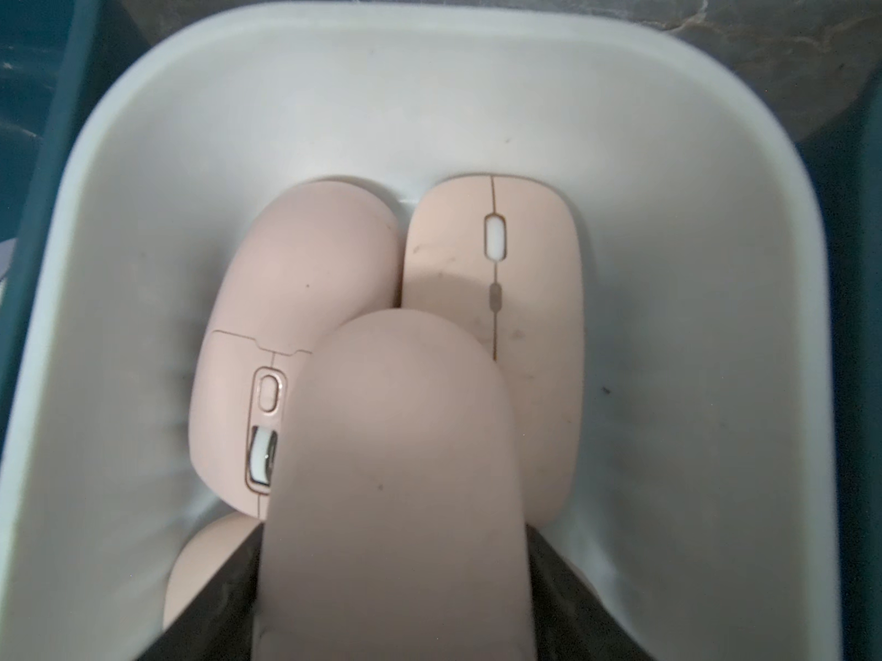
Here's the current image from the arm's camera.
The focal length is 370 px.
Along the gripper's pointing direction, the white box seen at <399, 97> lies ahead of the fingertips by 5.0cm.
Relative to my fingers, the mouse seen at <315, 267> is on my left.
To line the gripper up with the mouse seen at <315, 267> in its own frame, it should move 2.6cm left and 5.4cm up.
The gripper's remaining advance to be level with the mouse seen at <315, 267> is 4.4cm.
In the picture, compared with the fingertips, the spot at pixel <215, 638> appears lower.
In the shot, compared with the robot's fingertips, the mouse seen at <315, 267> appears higher.
